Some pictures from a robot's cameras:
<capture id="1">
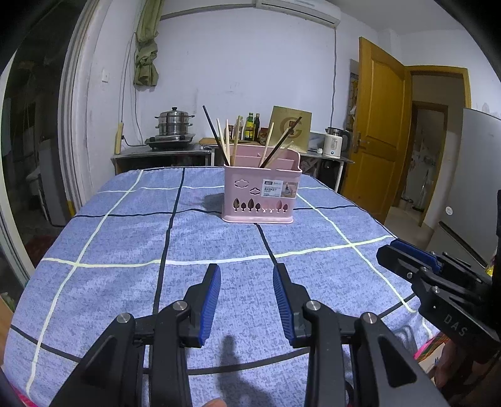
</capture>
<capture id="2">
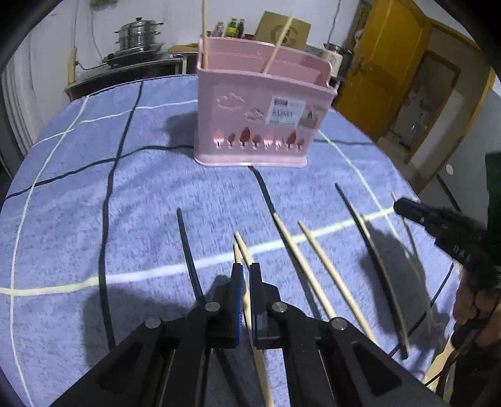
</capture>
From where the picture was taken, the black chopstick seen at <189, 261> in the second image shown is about 145 millimetres away.
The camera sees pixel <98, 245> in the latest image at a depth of 131 millimetres.
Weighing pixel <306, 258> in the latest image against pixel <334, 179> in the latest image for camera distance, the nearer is pixel <306, 258> in the latest image.
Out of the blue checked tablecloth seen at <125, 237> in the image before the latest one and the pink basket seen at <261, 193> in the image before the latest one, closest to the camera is the blue checked tablecloth.
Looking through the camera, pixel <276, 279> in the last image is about 150 millimetres away.
